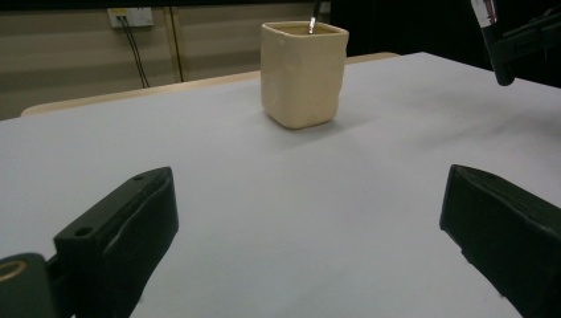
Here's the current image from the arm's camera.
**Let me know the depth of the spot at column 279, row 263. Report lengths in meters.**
0.193

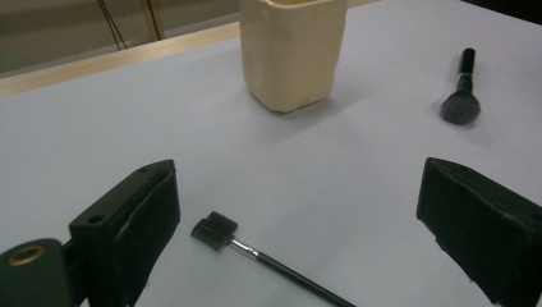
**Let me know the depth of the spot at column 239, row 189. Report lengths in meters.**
0.226

